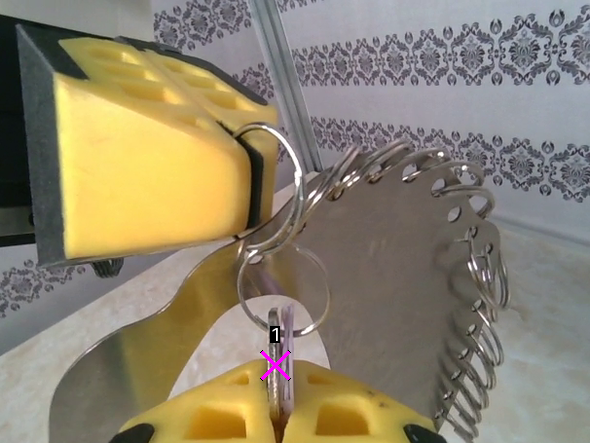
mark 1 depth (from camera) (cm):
7
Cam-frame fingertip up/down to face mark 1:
up
